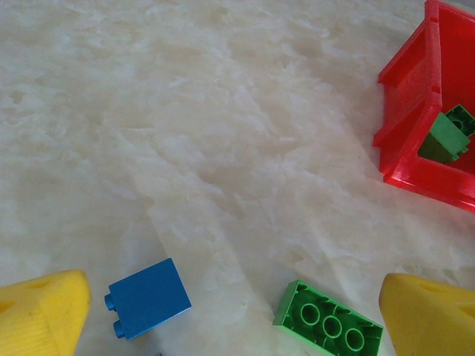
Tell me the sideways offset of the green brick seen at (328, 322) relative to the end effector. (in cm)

6.2 centimeters to the right

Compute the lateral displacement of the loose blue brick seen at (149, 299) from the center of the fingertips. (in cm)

4.9 centimeters to the left

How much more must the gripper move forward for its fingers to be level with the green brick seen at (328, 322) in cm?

6.2 centimeters

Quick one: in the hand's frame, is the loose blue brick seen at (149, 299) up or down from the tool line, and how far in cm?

6.2 centimeters down

